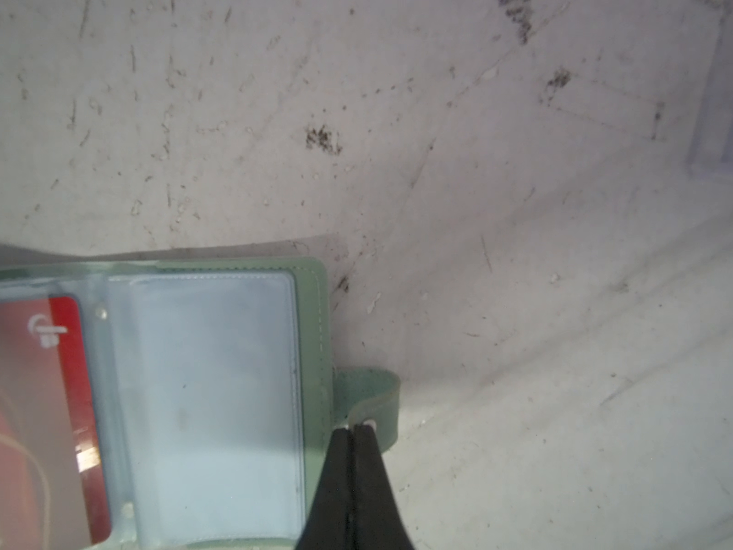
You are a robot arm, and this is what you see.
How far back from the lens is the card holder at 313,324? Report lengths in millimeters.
Around 115mm.
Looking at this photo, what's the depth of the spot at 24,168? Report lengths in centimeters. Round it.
10cm, roughly.
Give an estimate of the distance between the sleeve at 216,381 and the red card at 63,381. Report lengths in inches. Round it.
About 2in.
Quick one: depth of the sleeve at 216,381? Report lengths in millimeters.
About 113mm from the camera.
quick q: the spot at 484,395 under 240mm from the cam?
yes
